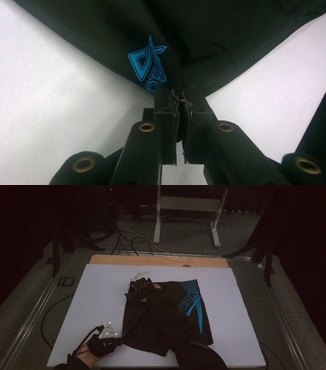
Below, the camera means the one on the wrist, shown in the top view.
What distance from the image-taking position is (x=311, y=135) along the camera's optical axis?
13.3 centimetres

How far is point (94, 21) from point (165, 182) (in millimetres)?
119

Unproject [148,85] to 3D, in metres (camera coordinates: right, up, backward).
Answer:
(-0.009, 0.004, -0.109)

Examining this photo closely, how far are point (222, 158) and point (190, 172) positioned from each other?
6.3 cm

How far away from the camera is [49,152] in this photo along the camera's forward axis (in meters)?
0.114

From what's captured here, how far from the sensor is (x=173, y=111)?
81 mm

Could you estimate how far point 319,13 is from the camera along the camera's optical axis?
16.8cm

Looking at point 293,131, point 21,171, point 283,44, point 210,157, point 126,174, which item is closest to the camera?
point 126,174

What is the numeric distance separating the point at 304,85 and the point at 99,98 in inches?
6.04

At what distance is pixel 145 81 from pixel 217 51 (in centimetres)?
6.0

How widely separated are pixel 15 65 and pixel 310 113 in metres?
0.218

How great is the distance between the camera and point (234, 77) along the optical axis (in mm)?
136

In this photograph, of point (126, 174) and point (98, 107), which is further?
point (98, 107)

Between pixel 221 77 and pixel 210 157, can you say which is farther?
pixel 221 77

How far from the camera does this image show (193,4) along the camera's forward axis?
0.153 metres

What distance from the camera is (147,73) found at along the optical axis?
0.366 ft

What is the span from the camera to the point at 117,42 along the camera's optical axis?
0.125m

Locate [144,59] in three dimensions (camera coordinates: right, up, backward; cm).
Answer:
(-1.2, 2.0, -11.6)

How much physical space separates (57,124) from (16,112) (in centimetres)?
3.0

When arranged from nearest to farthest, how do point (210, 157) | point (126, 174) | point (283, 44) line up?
point (126, 174) < point (210, 157) < point (283, 44)

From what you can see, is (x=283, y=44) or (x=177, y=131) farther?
(x=283, y=44)

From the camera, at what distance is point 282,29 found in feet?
0.500

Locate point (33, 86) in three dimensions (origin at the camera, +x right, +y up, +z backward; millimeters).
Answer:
(-90, 4, -127)
